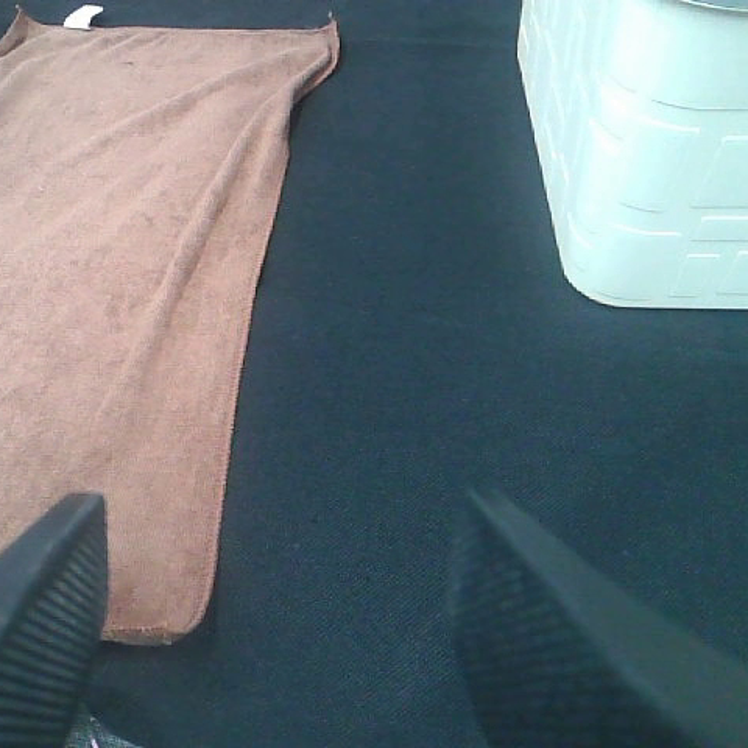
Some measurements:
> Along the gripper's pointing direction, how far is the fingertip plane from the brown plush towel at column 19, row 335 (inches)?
14.0 in
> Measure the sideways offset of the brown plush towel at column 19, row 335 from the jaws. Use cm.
15.2 cm to the left
